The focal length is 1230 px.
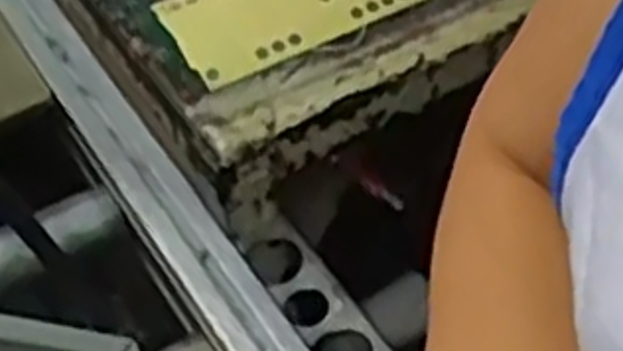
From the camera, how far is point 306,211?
37.64 inches

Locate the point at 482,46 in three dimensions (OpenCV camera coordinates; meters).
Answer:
(0.124, -0.094, 0.890)

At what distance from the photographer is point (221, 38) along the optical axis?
90.6cm

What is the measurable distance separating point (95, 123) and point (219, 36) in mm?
109

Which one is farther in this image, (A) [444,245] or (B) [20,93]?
(B) [20,93]

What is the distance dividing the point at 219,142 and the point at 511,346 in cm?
45.9

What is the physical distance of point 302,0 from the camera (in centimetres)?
93.8

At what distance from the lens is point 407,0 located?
3.053 ft

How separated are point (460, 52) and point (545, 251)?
1.636 ft

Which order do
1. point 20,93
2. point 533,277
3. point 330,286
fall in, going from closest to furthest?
point 533,277
point 330,286
point 20,93

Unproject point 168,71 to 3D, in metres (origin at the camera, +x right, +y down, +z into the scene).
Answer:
(-0.101, -0.074, 0.886)

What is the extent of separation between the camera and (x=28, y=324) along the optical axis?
0.51 meters

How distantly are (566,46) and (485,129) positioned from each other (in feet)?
0.13

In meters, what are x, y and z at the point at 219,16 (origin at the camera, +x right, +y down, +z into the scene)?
(-0.068, -0.119, 0.930)

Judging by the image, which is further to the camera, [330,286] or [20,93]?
[20,93]

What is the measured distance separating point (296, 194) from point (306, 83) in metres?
0.10

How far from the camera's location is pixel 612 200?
0.908ft

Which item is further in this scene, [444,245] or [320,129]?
[320,129]

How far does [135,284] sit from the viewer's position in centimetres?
103.3

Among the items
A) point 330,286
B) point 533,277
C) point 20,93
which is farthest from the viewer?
point 20,93

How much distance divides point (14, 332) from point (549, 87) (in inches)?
9.39

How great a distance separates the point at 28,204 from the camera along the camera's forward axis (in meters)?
1.08

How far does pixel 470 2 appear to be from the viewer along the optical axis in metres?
0.92
